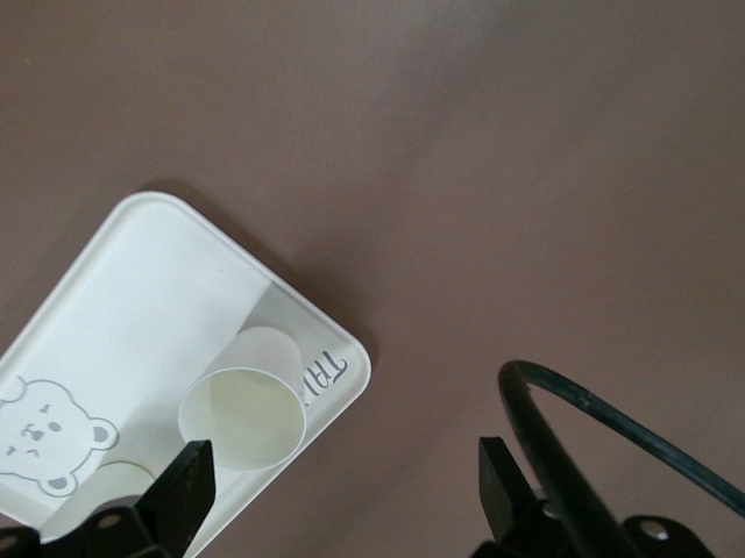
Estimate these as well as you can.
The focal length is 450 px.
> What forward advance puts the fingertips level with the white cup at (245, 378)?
~156 mm
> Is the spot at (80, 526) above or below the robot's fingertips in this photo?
below
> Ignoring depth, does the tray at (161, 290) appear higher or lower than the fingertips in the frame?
higher
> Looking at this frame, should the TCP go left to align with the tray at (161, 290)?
yes
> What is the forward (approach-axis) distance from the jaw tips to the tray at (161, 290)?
~169 mm
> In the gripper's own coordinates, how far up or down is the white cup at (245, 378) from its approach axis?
28 mm down
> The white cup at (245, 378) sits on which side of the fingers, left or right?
left
